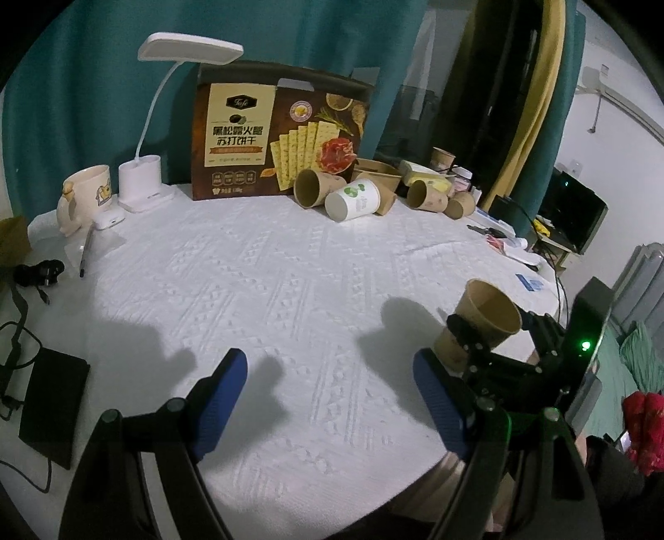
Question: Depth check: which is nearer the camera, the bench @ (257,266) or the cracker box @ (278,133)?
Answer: The bench.

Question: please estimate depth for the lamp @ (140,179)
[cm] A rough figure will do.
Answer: 34 centimetres.

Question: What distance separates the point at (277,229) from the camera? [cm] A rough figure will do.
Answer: 38 centimetres.

